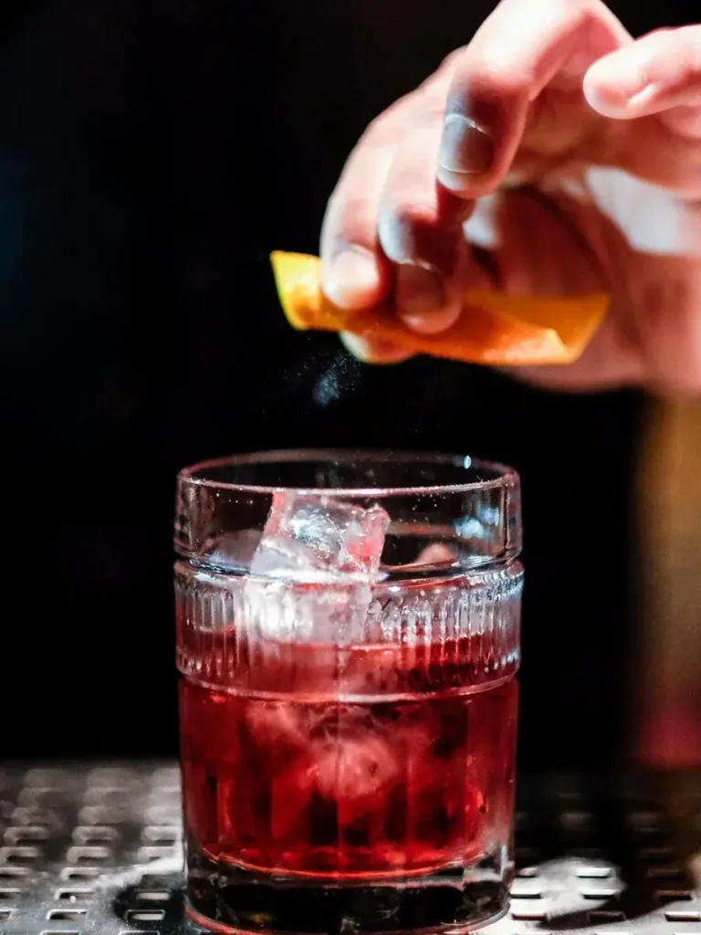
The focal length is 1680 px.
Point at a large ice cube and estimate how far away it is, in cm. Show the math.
Pixel: (314, 570)
Endpoints: (282, 638), (346, 504)
Span in pixels = √((346 − 282)² + (638 − 504)²) = 148 px
Actual span ≈ 3.3 cm
Depth = focal length × actual span ÷ span in pixels = 1680 × 3.3 ÷ 148 = 37.5 cm
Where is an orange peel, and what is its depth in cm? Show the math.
Pixel: (472, 329)
Endpoints: (278, 296), (590, 338)
Span in pixels = √((590 − 278)² + (338 − 296)²) = 315 px
Actual span ≈ 7.8 cm
Depth = focal length × actual span ÷ span in pixels = 1680 × 7.8 ÷ 315 = 41.6 cm
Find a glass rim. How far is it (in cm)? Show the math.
Pixel: (349, 456)
Endpoints: (178, 473), (517, 473)
Span in pixels = 517 − 178 = 339 px
Actual span ≈ 8.3 cm
Depth = focal length × actual span ÷ span in pixels = 1680 × 8.3 ÷ 339 = 41.1 cm
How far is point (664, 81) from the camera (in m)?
0.372
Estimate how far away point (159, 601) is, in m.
0.513
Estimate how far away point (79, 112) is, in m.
0.494
